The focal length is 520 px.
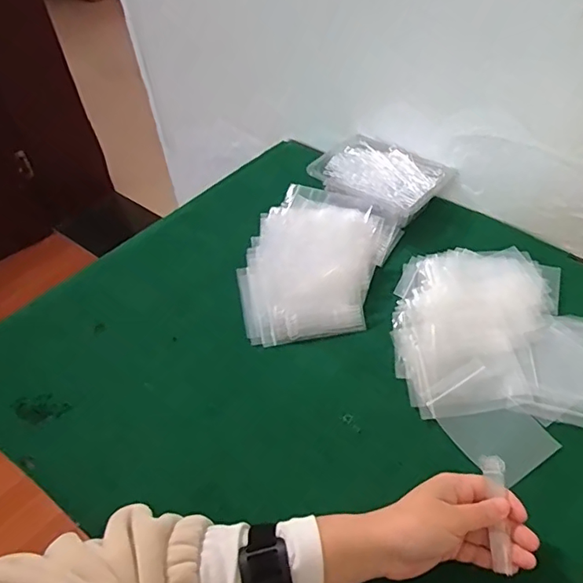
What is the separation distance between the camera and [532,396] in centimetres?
51.0

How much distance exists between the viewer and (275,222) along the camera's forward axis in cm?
67.2

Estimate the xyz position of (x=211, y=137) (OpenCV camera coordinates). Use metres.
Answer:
(-0.145, -0.286, 1.013)

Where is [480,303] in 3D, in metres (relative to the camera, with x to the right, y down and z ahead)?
(0.223, 0.015, 0.593)

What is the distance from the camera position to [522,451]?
47.8 centimetres

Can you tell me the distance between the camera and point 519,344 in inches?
21.88

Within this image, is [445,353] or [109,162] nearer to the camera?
[445,353]

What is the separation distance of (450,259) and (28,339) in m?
0.500

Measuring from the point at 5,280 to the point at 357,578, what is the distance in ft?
5.318

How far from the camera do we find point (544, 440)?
0.479 m

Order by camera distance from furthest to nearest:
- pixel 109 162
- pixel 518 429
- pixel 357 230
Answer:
1. pixel 109 162
2. pixel 357 230
3. pixel 518 429

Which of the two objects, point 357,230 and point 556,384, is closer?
point 556,384

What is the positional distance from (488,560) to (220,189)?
1.879ft

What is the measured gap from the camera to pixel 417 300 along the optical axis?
597 mm

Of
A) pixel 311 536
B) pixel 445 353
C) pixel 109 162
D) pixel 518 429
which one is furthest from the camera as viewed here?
pixel 109 162

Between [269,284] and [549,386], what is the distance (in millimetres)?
325

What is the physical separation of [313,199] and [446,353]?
288mm

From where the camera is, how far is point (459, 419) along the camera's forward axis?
1.677ft

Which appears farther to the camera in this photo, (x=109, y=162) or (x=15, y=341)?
(x=109, y=162)

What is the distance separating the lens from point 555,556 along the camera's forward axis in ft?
1.363

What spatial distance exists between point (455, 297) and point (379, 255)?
11.5 centimetres

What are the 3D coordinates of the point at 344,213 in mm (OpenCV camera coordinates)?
(72, -102, 693)

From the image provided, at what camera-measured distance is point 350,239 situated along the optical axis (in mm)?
650
